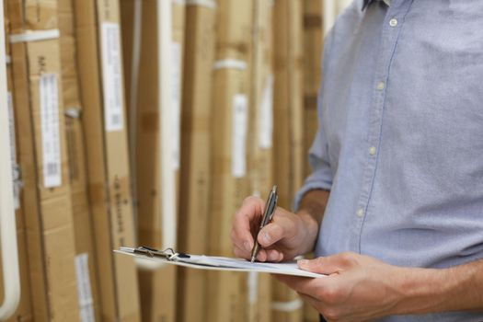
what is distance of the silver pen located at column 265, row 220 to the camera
1.30 m
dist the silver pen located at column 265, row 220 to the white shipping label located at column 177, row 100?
0.52 m
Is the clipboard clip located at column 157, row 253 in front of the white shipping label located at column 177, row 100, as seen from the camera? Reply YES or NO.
YES
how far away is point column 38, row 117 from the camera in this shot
1.38 m
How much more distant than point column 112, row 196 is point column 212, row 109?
0.36 m
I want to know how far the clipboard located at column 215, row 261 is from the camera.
1.20 m
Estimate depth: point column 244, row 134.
1.93 m
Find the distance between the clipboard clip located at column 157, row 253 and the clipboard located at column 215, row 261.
0.08 m
